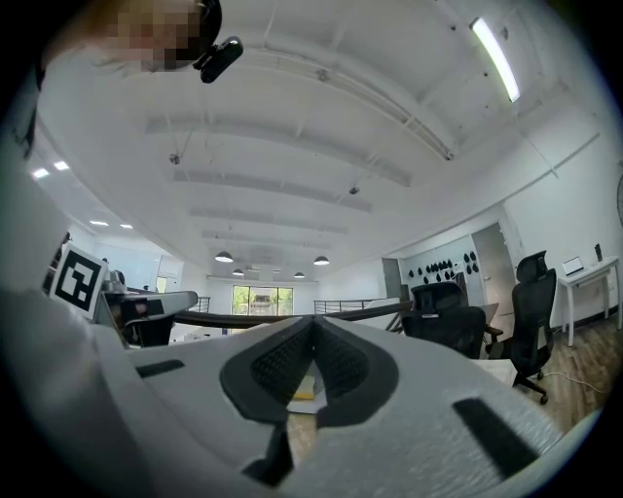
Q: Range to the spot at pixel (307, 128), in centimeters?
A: Around 209.8 cm
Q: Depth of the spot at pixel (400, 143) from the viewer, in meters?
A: Around 2.228 m
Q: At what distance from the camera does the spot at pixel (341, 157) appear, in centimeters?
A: Around 253.4 cm
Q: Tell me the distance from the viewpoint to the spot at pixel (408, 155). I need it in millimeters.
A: Around 2440 mm
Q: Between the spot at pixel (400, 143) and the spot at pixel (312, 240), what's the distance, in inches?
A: Around 174.5 in
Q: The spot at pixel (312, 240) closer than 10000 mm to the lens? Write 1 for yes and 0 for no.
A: 1
